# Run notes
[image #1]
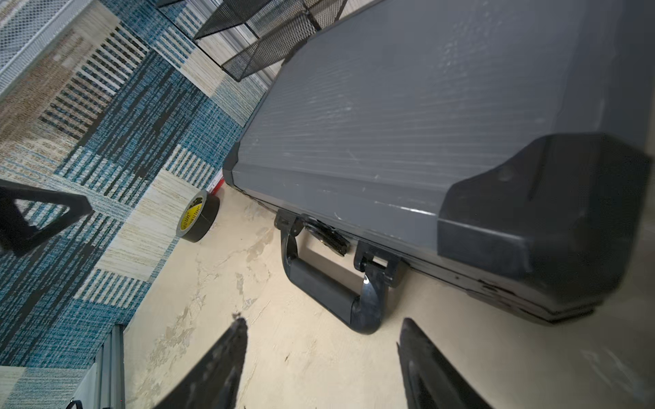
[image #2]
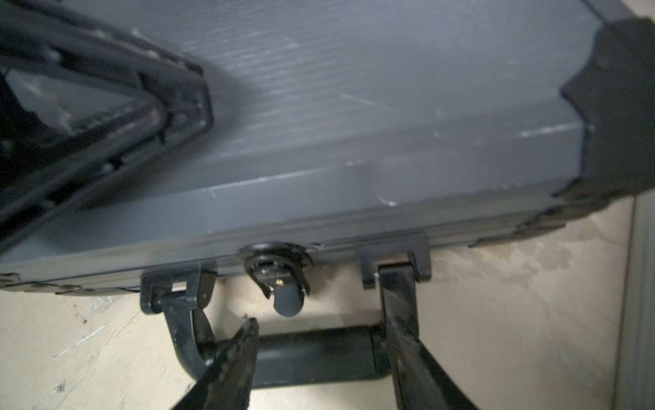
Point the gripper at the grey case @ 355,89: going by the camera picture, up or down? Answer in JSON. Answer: {"result": "up"}
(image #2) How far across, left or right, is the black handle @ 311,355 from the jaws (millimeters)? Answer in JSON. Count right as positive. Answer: {"right_mm": -8}
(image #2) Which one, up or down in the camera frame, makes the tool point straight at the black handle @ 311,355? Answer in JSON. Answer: {"result": "down"}
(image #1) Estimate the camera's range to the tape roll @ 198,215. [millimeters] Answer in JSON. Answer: {"result_mm": 463}
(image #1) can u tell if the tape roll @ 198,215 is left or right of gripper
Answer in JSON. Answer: {"result": "left"}
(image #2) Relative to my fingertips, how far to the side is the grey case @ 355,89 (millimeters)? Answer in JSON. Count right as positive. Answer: {"right_mm": 11}
